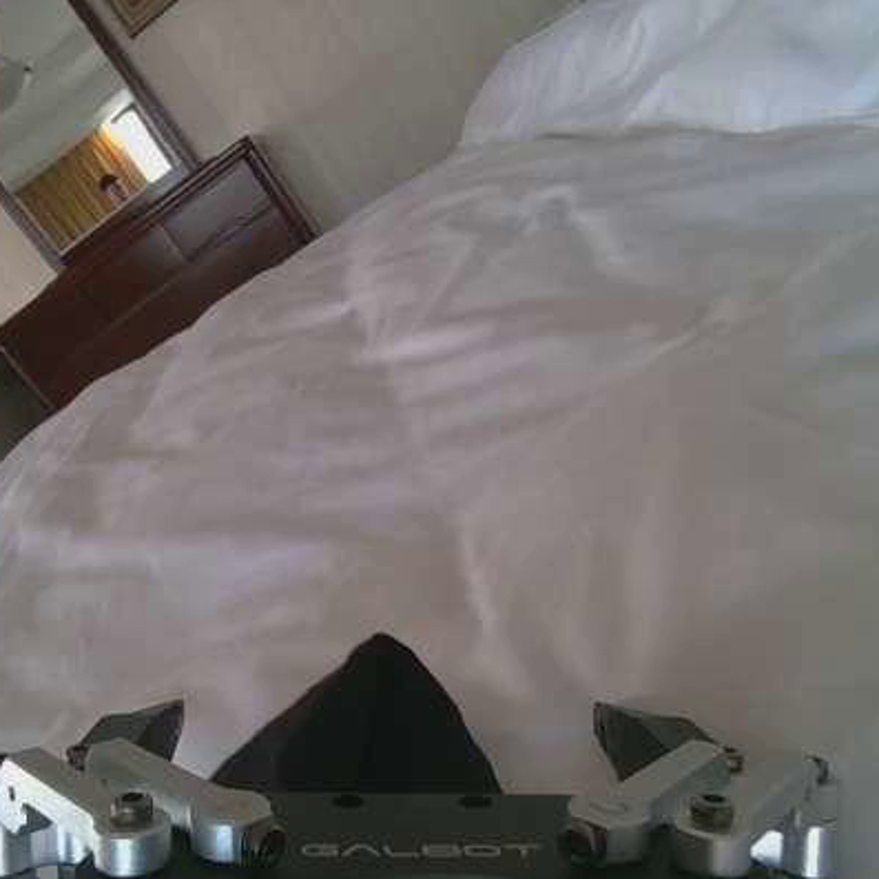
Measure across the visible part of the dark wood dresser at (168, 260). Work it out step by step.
Physical size ≈ 114.4 cm
Opposite edges: (14, 368), (279, 184)
Size in the image = √((279 - 14)² + (368 - 184)²) = 323 px
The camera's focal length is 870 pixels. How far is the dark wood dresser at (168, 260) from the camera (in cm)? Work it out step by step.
Distance = focal length × physical size / size in the image = 870 × 114.4 / 323 = 308.1 cm
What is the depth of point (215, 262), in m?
2.961
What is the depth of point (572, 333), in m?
0.414
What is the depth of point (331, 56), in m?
3.109
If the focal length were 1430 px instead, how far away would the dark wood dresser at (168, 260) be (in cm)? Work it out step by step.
Distance = focal length × physical size / size in the image = 1430 × 114.4 / 323 = 506.5 cm
